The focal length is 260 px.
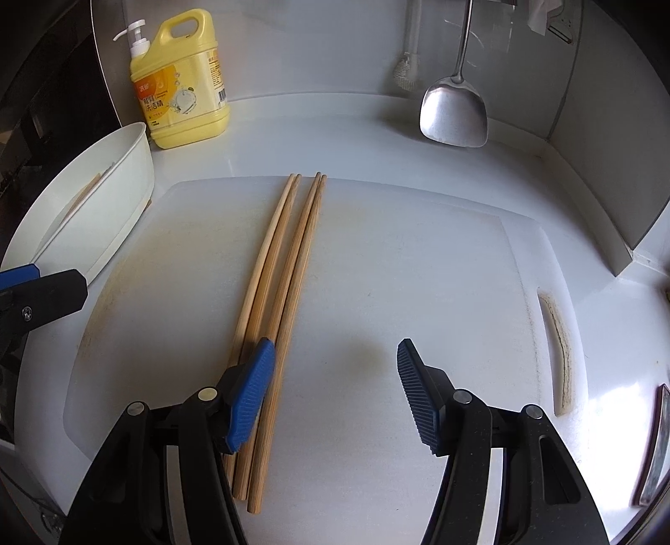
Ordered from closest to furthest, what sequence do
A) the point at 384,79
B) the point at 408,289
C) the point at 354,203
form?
the point at 408,289, the point at 354,203, the point at 384,79

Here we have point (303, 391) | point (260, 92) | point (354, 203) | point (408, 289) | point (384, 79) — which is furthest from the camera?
point (260, 92)

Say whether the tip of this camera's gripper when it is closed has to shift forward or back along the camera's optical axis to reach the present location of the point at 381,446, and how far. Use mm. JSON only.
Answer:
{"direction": "back", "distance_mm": 24}

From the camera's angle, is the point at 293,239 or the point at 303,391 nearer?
the point at 303,391

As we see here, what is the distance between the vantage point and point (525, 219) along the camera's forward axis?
0.196 m

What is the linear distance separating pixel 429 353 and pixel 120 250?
10.98 inches

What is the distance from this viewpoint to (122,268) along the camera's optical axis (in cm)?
16.6

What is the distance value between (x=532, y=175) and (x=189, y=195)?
1.437ft

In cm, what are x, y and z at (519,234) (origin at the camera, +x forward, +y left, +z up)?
(18.4, -16.2, 4.6)

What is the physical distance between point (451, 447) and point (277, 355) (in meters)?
0.094

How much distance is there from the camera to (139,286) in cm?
15.5

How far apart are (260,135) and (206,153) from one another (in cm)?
7.8

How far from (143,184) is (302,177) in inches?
6.90

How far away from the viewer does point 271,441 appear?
0.104 m

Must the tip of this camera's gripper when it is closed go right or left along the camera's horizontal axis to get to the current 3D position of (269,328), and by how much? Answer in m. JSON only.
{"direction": "left", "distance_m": 0.037}

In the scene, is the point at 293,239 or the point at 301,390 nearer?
the point at 301,390

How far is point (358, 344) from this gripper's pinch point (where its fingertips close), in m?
0.013

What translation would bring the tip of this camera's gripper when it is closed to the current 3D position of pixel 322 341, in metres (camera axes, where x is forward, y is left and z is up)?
(0.006, 0.009, 0.008)

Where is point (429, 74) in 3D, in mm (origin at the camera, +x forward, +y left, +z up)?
(255, -131, 300)

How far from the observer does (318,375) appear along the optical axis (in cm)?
12.5

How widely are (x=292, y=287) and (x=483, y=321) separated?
0.387ft

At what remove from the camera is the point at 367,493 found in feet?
0.304

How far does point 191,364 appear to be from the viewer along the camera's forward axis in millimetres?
127

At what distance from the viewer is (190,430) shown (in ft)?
0.183

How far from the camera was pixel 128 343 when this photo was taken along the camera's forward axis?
131 mm

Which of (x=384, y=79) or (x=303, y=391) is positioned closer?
(x=303, y=391)

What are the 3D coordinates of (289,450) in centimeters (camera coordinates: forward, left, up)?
(10.4, 2.2, -7.9)
